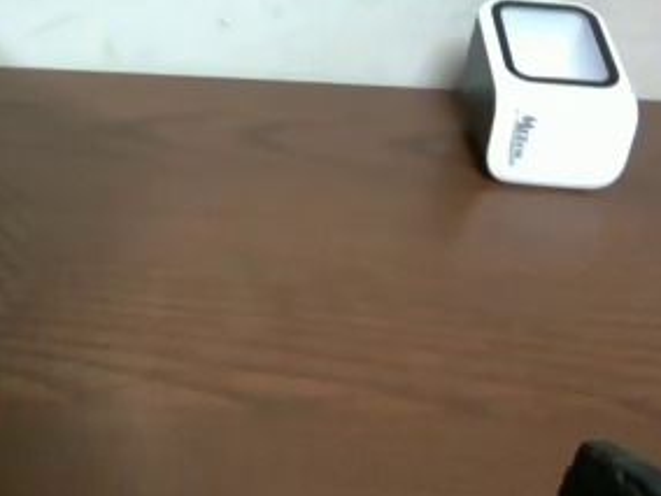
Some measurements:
[request] I need to know: is the spot at pixel column 208, row 469 over 6 inches from the camera? Return a boolean.
[reply] True
[request] need distance the spot at pixel column 494, row 371 to the spot at pixel column 168, row 429
Answer in inches. A rough figure will do. Leave out the unit.
[reply] 6
[request] Locate the scanner with one point.
[reply] column 557, row 94
